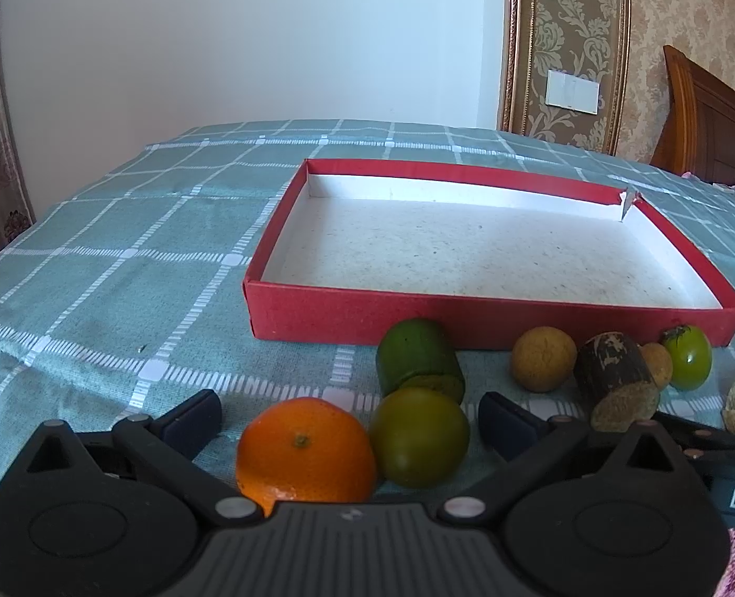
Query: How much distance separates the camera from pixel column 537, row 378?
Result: 0.151 m
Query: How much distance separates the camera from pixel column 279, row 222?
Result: 0.228 m
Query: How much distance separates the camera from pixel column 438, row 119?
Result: 0.855 m
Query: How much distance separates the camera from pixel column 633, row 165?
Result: 0.573 m
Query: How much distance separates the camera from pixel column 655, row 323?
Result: 0.162 m
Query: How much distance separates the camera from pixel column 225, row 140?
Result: 0.518 m
